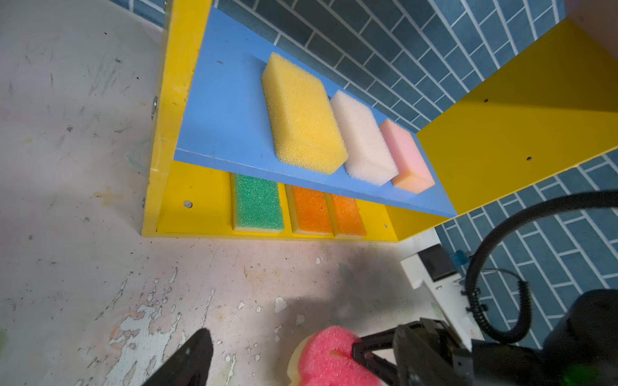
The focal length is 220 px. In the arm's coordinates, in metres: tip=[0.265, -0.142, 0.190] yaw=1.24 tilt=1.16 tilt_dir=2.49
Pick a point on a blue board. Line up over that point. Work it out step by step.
Blue board: at (226, 135)
Where the gripper would land: (191, 355)
Offset right in the image ≈ -0.043 m, ignoring height (the point only appears right of the landing spot because of the viewpoint)
Offset up in the image ≈ 0.132 m
Image right, in the arm's axes = (cos(yaw), sin(yaw)) = (cos(1.24), sin(1.24)) = (0.325, 0.946)
Image up, in the arm's axes = (-sin(yaw), cos(yaw)) = (-0.946, 0.325)
Move = offset right * image right + offset up * image up = -0.043 * (0.325, 0.946) + 0.132 * (-0.946, 0.325) = (-0.139, 0.002) m
New position = tip + move = (0.265, -0.142) + (-0.139, 0.002) = (0.126, -0.140) m
Length of the move = sqrt((-0.139)^2 + 0.002^2) = 0.139 m
Lined up before the move (within 0.02 m)? 0.139 >= 0.02, so no
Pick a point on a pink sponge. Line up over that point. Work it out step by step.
Pink sponge: at (323, 365)
Where the gripper would land: (191, 355)
Offset right in the image ≈ 0.103 m
Offset up in the image ≈ -0.009 m
Image right, in the arm's axes = (cos(yaw), sin(yaw)) = (cos(1.24), sin(1.24)) = (0.325, 0.946)
Image up, in the arm's axes = (-sin(yaw), cos(yaw)) = (-0.946, 0.325)
Move = offset right * image right + offset up * image up = 0.103 * (0.325, 0.946) + (-0.009) * (-0.946, 0.325) = (0.042, 0.095) m
New position = tip + move = (0.265, -0.142) + (0.042, 0.095) = (0.307, -0.047) m
Length of the move = sqrt(0.042^2 + 0.095^2) = 0.104 m
Lined up before the move (within 0.02 m)? 0.104 >= 0.02, so no
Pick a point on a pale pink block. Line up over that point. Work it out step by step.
Pale pink block: at (413, 180)
Where the gripper would land: (191, 355)
Offset right in the image ≈ 0.207 m
Offset up in the image ≈ 0.193 m
Image right, in the arm's axes = (cos(yaw), sin(yaw)) = (cos(1.24), sin(1.24)) = (0.325, 0.946)
Image up, in the arm's axes = (-sin(yaw), cos(yaw)) = (-0.946, 0.325)
Move = offset right * image right + offset up * image up = 0.207 * (0.325, 0.946) + 0.193 * (-0.946, 0.325) = (-0.115, 0.259) m
New position = tip + move = (0.265, -0.142) + (-0.115, 0.259) = (0.150, 0.117) m
Length of the move = sqrt((-0.115)^2 + 0.259^2) = 0.283 m
Lined up before the move (within 0.02 m)? 0.283 >= 0.02, so no
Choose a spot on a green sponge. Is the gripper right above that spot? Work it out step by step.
Green sponge: at (256, 204)
Where the gripper would land: (191, 355)
Offset right in the image ≈ 0.034 m
Offset up in the image ≈ 0.164 m
Image right, in the arm's axes = (cos(yaw), sin(yaw)) = (cos(1.24), sin(1.24)) = (0.325, 0.946)
Image up, in the arm's axes = (-sin(yaw), cos(yaw)) = (-0.946, 0.325)
Move = offset right * image right + offset up * image up = 0.034 * (0.325, 0.946) + 0.164 * (-0.946, 0.325) = (-0.144, 0.085) m
New position = tip + move = (0.265, -0.142) + (-0.144, 0.085) = (0.121, -0.057) m
Length of the move = sqrt((-0.144)^2 + 0.085^2) = 0.167 m
Lined up (within 0.02 m)? 0.167 >= 0.02, so no
